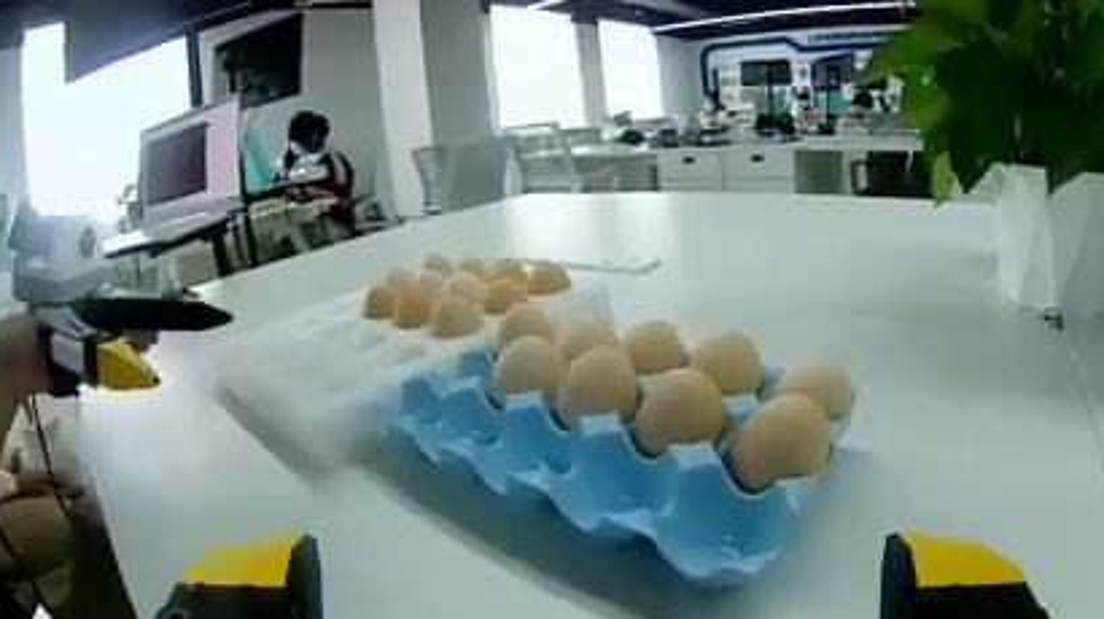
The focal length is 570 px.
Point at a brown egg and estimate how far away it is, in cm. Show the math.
Pixel: (601, 380)
Endpoints: (557, 390), (637, 378)
Apparent span = √((637 - 557)² + (390 - 378)²) = 81 px
Actual span ≈ 3.9 cm
Depth = focal length × actual span / apparent span = 570 × 3.9 / 81 = 27.4 cm
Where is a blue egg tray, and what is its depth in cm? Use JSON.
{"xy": [720, 534], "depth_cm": 20.3}
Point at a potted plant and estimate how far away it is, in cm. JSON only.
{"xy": [1056, 71], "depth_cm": 29.5}
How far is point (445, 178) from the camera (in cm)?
331.2
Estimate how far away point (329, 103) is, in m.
4.52
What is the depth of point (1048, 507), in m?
0.18
